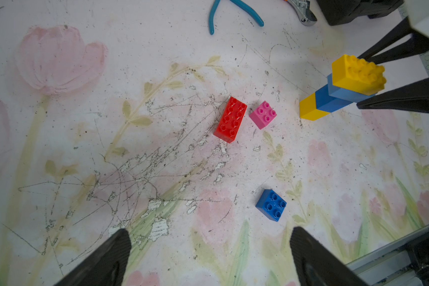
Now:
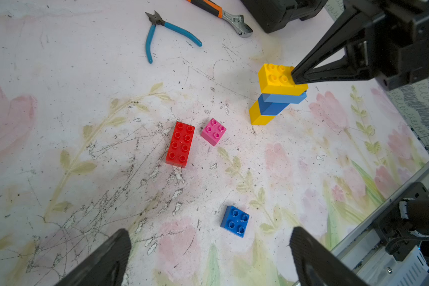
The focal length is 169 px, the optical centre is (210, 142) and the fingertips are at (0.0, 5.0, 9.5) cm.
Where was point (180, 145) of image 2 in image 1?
[231, 120]
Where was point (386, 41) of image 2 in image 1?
out of view
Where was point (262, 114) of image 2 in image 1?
[318, 108]
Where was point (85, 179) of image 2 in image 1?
[141, 131]
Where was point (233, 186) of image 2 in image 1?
[272, 171]
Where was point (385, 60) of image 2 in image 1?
out of view
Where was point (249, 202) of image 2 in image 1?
[285, 191]
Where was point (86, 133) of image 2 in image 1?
[146, 90]
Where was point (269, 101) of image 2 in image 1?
[334, 95]
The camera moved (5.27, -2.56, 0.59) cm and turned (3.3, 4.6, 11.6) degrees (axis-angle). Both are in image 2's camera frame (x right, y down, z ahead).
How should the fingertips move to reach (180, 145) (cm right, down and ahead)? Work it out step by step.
In image 1: (231, 120)
Lens distortion: small
With the camera's turn undone = (231, 120) rotated by (-3.3, -4.6, -11.6) degrees = (214, 128)
Shift in x = 214 - 180 = 34 px
Pixels from centre = 214 - 210 = 4 px
Depth = (focal length * move right - pixels from centre * move ahead) / shift = (169 * 5.27 - 4 * 0.59) / 34 = (890.63 - 2.36) / 34 = 888.27 / 34 = 26.1 cm
Right of the camera = (x - centre x) * depth / focal length = (180 - 210) * 26.1 / 169 = -4.6 cm
Down from the camera = (y - centre y) * depth / focal length = (145 - 142) * 26.1 / 169 = 0.5 cm
From the fingertips = (right, down, depth) - fingertips = (-4.6, 0.5, 26.1) - (0.0, 5.0, 9.5) = (-4.6, -4.5, 16.6) cm
If I closed now, would that point be between the fingertips? no
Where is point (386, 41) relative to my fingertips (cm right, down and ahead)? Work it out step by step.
In image 1: out of view, so can't triangulate
Estimated depth ~ 16.2 cm
Right of the camera ~ 17.0 cm
Down from the camera ~ -9.2 cm
From the fingertips = (right, down, depth) - fingertips = (17.0, -9.2, 16.2) - (0.0, 5.0, 9.5) = (17.0, -14.2, 6.7) cm
If I closed now, would that point be between the fingertips? no
